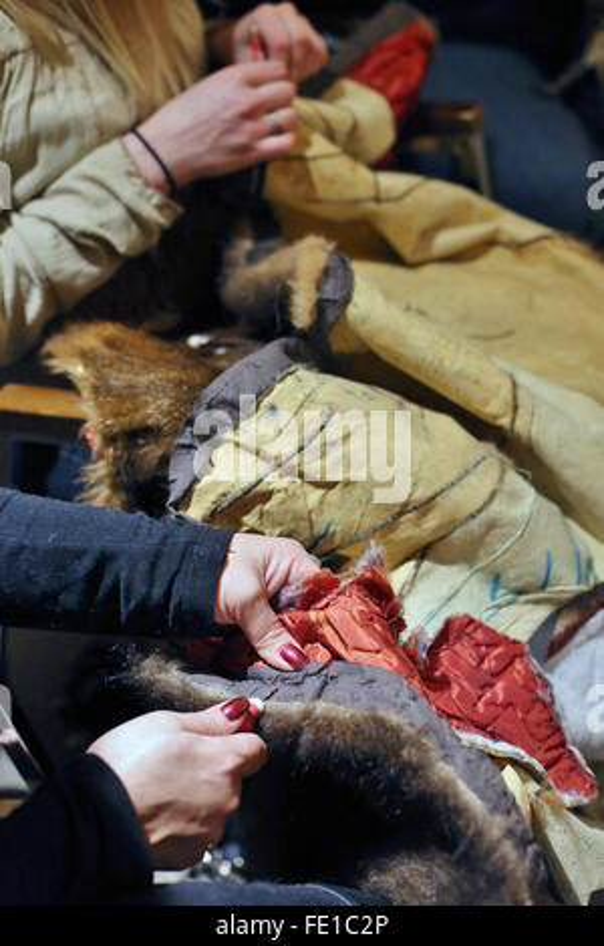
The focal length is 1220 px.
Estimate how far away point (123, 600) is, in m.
0.711
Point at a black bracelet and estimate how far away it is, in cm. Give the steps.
Position in the image: (160, 164)
Edge pixels: (135, 129), (176, 194)
Span in the image = √((176 - 135)² + (194 - 129)²) = 77 px
Actual span ≈ 5.8 cm
Distance from the camera = focal length · actual span / span in the image = 1220 · 5.8 / 77 = 91.9 cm
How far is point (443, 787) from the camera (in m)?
0.662
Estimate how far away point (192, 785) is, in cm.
64.6
